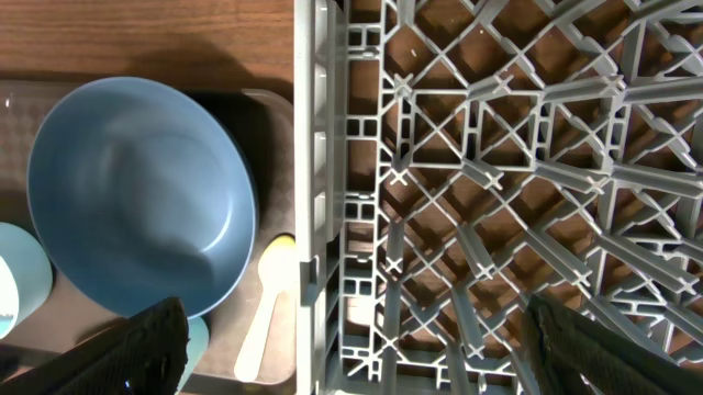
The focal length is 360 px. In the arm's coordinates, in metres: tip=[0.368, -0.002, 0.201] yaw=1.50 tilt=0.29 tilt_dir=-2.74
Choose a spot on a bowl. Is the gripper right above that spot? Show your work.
Bowl: at (140, 185)
Spot straight below the gripper: (382, 199)
Error right in the image ≈ -0.225 m
Error up in the image ≈ 0.003 m
Image right, in the arm's axes = (cos(yaw), sin(yaw)) = (cos(1.50), sin(1.50)) = (0.071, 0.997)
Image up, in the arm's axes = (-sin(yaw), cos(yaw)) = (-0.997, 0.071)
Move = error right * image right + error up * image up = -0.225 * (0.071, 0.997) + 0.003 * (-0.997, 0.071) = (-0.019, -0.224) m
Goal = tip + move = (0.368, -0.002) + (-0.019, -0.224) = (0.349, -0.226) m
Distance to move = sqrt((-0.019)^2 + (-0.224)^2) = 0.225 m
Lined up (within 0.02 m)? 0.225 >= 0.02, so no
